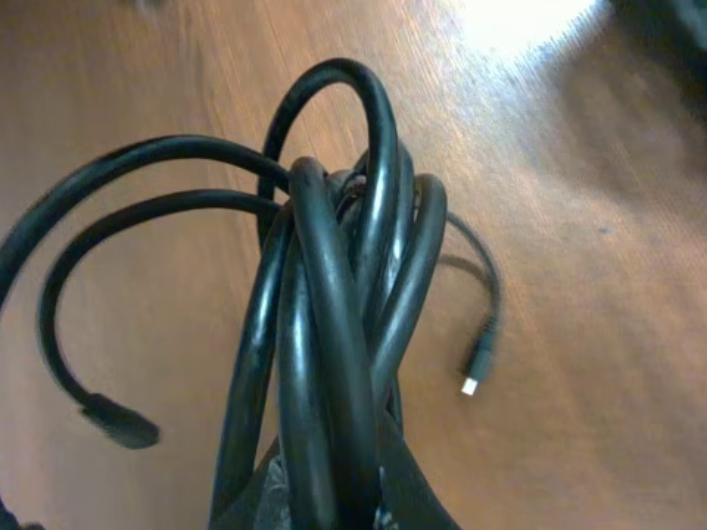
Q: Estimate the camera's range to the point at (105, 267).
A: about 44.5 cm
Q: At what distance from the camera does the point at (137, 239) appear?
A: about 43.7 cm
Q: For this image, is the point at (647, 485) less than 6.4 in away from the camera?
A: no
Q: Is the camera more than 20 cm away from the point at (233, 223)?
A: yes
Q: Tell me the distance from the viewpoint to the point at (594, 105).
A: about 32.1 cm
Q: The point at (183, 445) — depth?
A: about 38.6 cm
